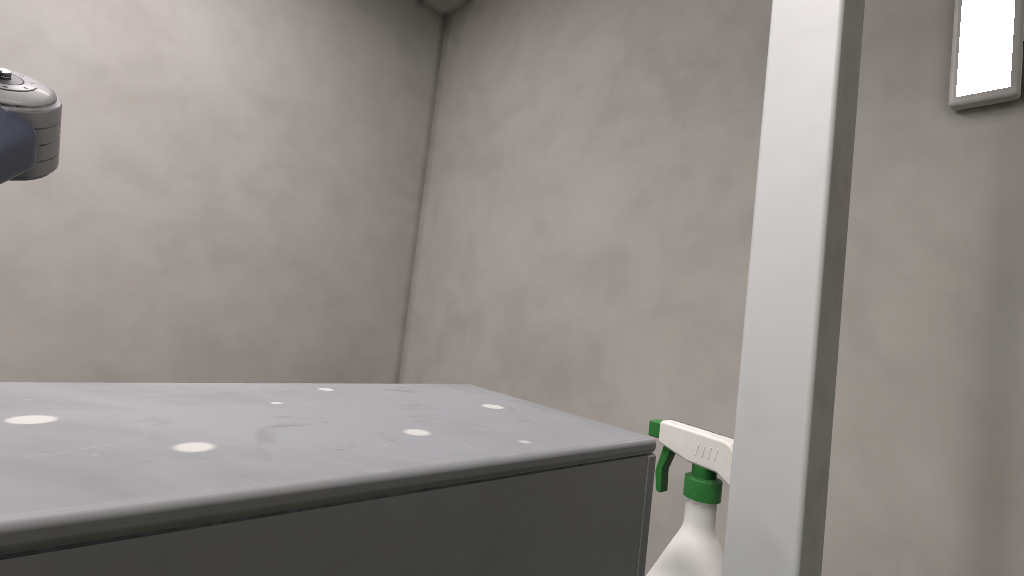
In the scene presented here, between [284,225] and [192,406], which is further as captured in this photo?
[284,225]

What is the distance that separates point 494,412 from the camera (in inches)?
10.65

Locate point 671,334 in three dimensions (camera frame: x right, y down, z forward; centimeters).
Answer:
(53.6, 15.6, 169.0)

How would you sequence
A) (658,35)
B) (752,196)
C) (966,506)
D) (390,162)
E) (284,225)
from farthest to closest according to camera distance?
1. (390,162)
2. (284,225)
3. (658,35)
4. (752,196)
5. (966,506)

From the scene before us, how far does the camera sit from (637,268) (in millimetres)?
1825

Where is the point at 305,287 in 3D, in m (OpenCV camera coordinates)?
(-1.061, -0.003, 2.587)

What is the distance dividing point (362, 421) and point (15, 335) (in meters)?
2.457

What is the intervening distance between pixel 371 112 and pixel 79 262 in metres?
1.509

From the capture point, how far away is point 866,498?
4.071ft

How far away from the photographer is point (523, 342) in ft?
7.273

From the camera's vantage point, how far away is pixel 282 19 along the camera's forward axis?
97.39 inches

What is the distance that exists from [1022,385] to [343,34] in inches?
117.63

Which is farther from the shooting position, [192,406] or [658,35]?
[658,35]

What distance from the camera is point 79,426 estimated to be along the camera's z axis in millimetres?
163

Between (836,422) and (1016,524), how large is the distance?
0.362 metres

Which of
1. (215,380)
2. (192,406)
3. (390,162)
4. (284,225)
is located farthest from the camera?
(390,162)

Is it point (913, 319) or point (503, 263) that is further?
point (503, 263)

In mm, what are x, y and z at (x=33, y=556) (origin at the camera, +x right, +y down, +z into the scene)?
(-97, 54, 102)

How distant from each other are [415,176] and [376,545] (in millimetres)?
2982

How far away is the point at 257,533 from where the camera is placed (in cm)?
13.0

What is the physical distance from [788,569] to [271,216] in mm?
2622

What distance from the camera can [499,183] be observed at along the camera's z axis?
8.170ft

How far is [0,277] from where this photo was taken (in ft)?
6.087
